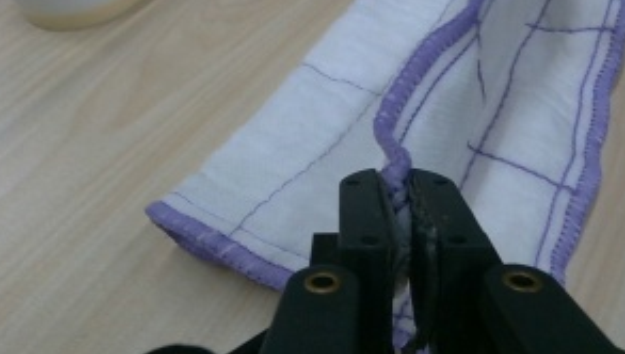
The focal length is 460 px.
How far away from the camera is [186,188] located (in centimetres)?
18.2

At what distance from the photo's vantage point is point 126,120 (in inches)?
8.16

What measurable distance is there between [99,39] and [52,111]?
0.049 metres

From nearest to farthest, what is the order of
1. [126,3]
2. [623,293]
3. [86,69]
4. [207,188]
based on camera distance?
[623,293], [207,188], [86,69], [126,3]

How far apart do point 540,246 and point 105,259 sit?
153mm

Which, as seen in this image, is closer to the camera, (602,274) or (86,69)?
(602,274)

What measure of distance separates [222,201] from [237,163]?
0.019 meters

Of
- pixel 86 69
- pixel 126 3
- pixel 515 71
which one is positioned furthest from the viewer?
pixel 126 3

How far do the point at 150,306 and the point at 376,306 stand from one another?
10.6cm

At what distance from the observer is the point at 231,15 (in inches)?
9.62

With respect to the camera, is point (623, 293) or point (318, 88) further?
point (318, 88)

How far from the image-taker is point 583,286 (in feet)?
0.488

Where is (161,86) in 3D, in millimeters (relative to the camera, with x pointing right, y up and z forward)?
(-68, 41, 218)

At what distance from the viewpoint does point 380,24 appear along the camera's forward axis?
0.232 metres

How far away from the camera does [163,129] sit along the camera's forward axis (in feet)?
0.666

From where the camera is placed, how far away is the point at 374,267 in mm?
76

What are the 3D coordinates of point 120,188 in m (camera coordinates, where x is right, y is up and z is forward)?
(-0.074, -0.005, 0.187)

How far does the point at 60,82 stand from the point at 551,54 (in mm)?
230

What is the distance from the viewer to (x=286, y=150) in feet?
0.623

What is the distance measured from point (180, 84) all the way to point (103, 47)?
0.166 ft

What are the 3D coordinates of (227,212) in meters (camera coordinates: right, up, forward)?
(-0.031, -0.013, 0.174)

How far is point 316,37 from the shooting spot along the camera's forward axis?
231 millimetres

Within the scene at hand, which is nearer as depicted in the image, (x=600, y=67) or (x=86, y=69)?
(x=600, y=67)
